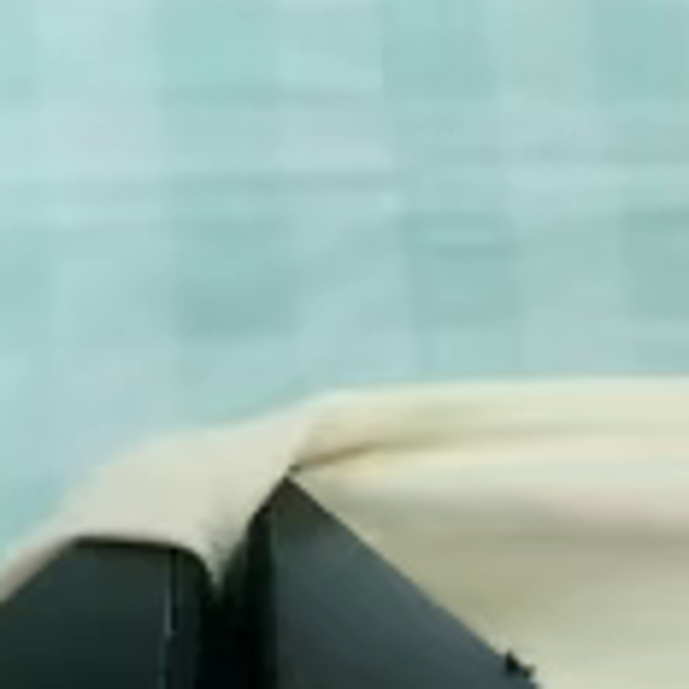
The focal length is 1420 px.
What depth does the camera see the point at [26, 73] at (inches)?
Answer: ~17.2 in
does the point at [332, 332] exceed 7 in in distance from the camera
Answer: Yep
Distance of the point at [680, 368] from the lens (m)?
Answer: ~0.481 m
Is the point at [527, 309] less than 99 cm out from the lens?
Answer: Yep
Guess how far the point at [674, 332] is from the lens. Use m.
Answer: ~0.484 m
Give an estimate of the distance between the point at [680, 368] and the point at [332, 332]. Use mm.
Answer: ~120 mm
